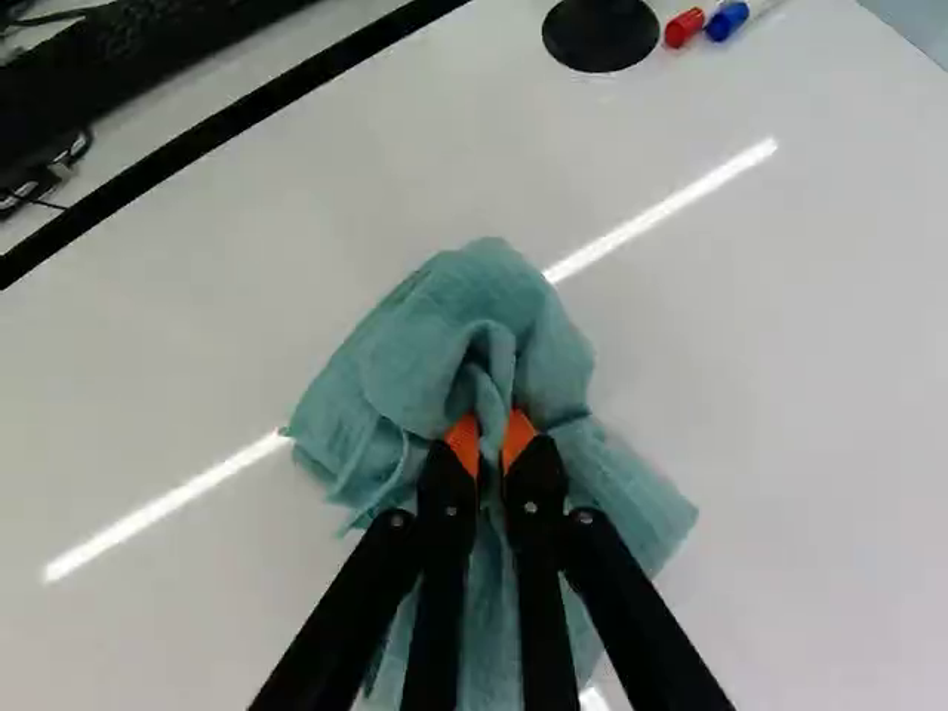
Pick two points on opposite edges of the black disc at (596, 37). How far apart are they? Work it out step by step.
True size ≈ 9.0 cm
Endpoints: (542, 37), (659, 37)
Size in the image = 659 - 542 = 117 px
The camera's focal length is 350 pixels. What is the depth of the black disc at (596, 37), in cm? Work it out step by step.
Distance from the camera = focal length · true size / size in the image = 350 · 9.0 / 117 = 26.9 cm
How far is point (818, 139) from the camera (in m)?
0.236
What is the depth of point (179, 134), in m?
0.286
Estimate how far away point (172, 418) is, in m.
0.232
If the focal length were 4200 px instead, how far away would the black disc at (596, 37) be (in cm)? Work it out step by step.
Distance from the camera = focal length · true size / size in the image = 4200 · 9.0 / 117 = 323.1 cm
